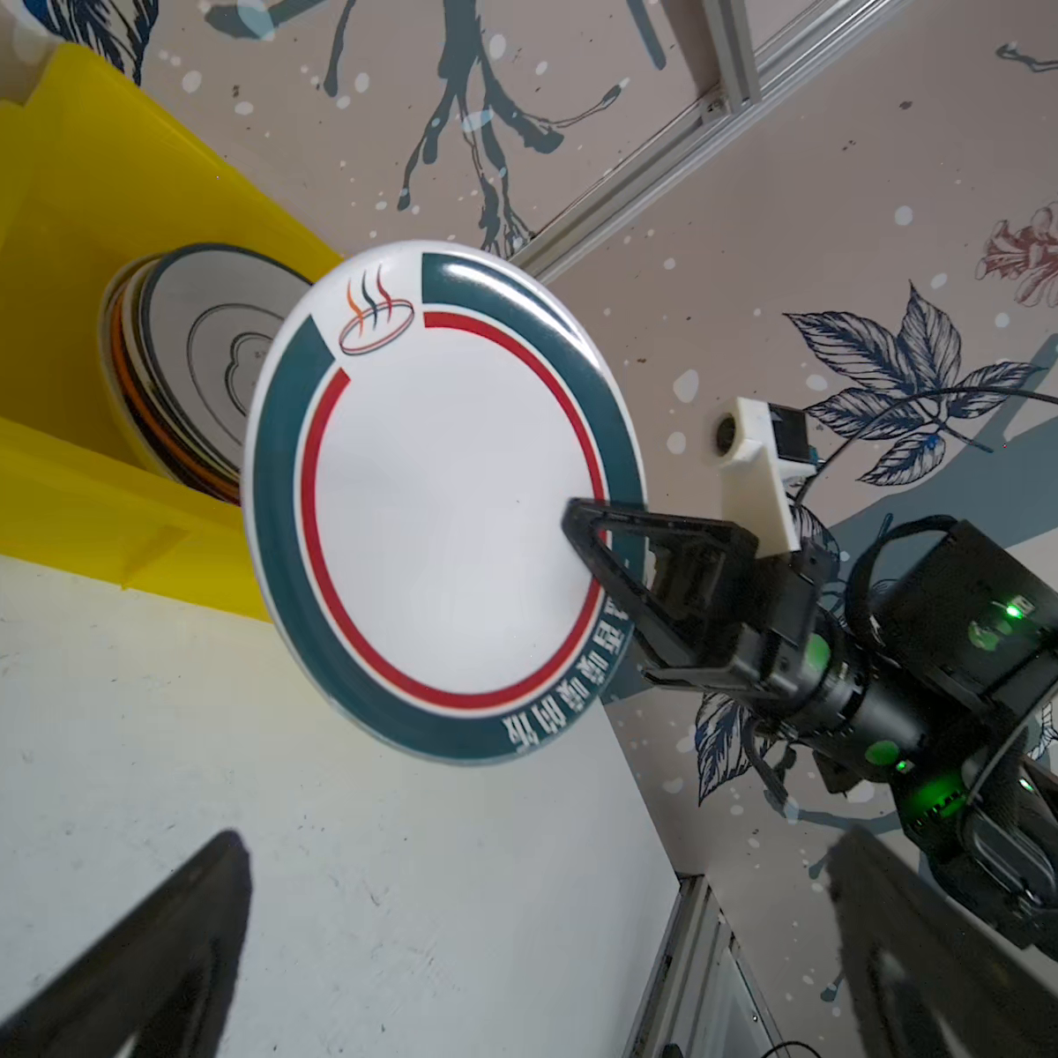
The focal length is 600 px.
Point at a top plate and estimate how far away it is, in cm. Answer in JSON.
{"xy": [438, 416], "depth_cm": 22.8}
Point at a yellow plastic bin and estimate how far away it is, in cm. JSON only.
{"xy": [3, 468], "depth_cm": 21.1}
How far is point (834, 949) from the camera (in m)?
0.667
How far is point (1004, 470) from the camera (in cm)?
55.0
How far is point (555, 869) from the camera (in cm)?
50.5
